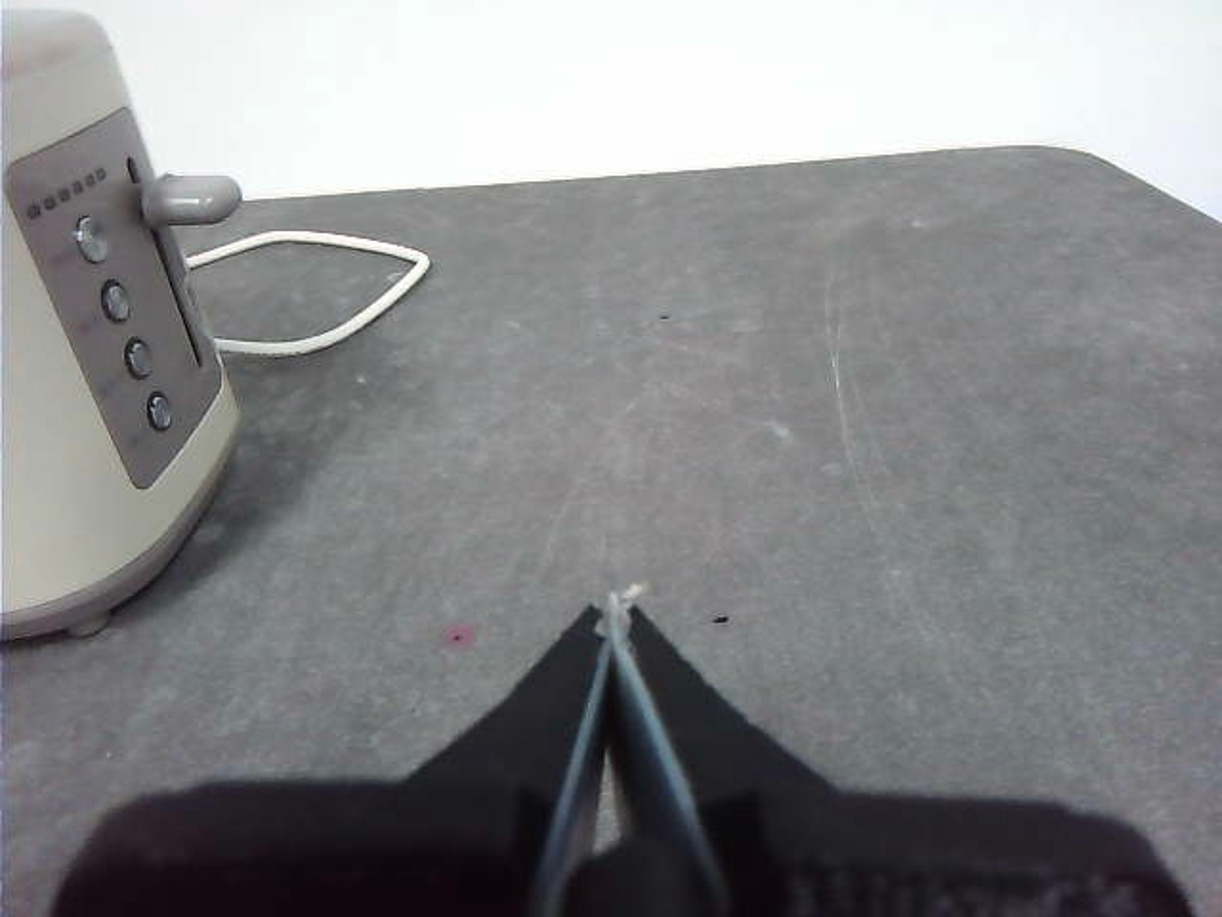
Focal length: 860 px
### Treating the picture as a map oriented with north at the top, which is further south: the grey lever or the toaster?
The toaster.

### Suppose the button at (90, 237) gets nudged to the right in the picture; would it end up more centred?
Yes.

